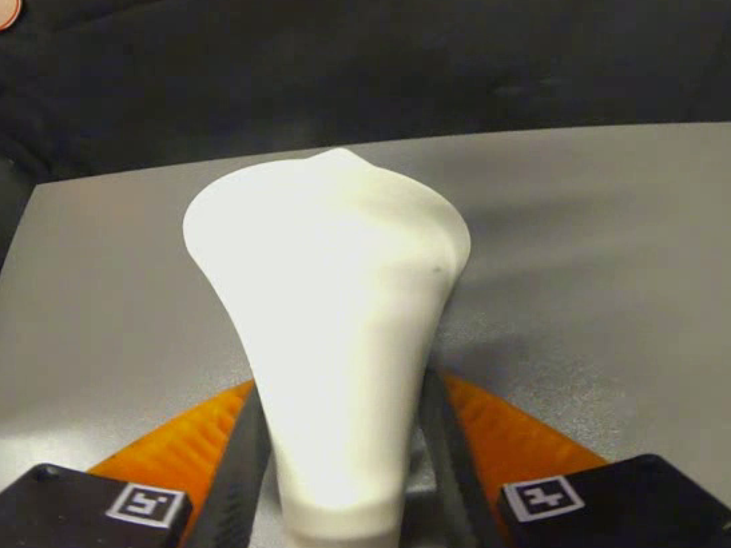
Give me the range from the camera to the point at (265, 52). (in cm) 70.0 cm.
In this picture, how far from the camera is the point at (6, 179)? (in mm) 990 mm.
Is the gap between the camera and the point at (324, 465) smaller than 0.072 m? No.
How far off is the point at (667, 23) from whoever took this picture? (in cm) 57.2 cm.
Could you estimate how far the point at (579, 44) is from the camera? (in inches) 26.4 in.
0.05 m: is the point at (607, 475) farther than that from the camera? Yes.
